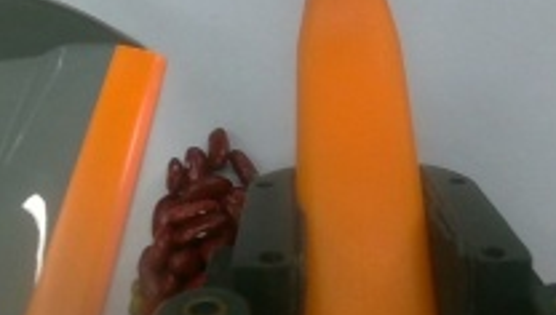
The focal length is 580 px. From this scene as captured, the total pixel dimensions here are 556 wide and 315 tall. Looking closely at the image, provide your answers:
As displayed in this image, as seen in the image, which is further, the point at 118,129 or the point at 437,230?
the point at 118,129

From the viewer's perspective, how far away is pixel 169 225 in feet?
0.535

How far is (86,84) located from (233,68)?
4.9cm

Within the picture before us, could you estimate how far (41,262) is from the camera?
0.162 metres

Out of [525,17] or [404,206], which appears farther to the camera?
[525,17]

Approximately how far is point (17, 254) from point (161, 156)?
4.9 cm

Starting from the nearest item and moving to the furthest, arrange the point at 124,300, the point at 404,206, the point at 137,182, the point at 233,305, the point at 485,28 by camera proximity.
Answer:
the point at 233,305
the point at 404,206
the point at 124,300
the point at 137,182
the point at 485,28

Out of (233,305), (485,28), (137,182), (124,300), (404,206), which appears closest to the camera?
(233,305)

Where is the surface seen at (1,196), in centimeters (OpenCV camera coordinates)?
(-8.2, 1.2, 17.5)

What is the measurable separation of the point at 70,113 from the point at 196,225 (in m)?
0.063

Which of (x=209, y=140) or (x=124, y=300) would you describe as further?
(x=209, y=140)

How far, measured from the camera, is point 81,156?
6.89 inches

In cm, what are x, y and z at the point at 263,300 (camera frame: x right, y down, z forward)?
(-0.2, 1.9, 7.7)

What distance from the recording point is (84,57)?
205 mm

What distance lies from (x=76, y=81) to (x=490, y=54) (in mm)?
144

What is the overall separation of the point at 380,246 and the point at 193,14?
0.152 metres

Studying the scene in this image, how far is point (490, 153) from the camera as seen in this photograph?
0.599 feet

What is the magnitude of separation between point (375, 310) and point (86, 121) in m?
0.135

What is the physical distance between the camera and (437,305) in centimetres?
8.5

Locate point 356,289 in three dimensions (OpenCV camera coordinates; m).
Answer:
(0.012, 0.020, 0.085)

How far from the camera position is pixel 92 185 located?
16.9 cm

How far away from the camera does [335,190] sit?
0.094 metres

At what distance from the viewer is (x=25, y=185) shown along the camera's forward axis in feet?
0.580
